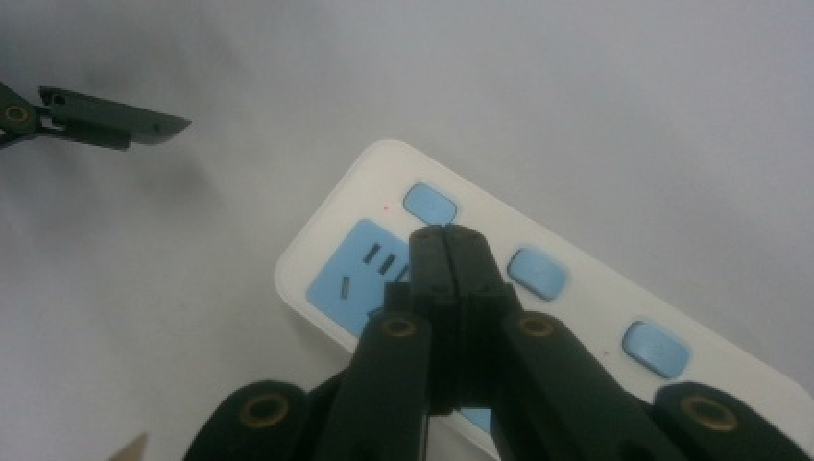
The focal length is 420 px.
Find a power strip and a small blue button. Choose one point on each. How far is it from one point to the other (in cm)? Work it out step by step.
Power strip: at (400, 193), depth ≈ 14.7 cm
Small blue button: at (432, 208), depth ≈ 14.5 cm
Offset across the image ≈ 1.3 cm
Depth offset = 14.7 - 14.5 = 0.2 cm
Straight-line distance = √(offset across the image² + depth offset²) = √(1.3² + 0.2²) = 1.3 cm
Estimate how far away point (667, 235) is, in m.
0.169
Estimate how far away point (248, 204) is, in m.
0.179
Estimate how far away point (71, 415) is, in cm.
15.8
